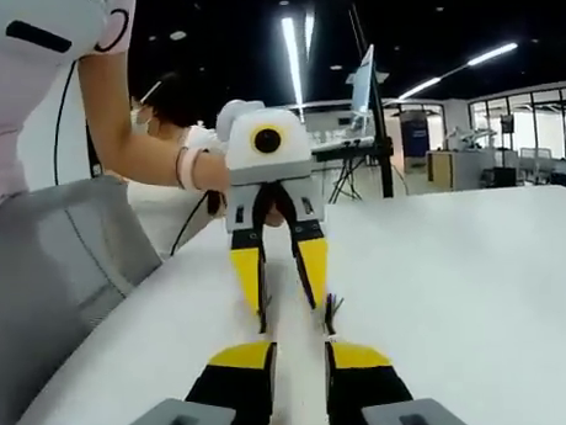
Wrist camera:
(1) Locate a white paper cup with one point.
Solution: white paper cup not found
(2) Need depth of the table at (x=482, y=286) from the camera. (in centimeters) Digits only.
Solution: 18.7
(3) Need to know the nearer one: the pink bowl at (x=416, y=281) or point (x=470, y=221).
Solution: not in view
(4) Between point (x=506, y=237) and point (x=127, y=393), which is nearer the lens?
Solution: point (x=127, y=393)
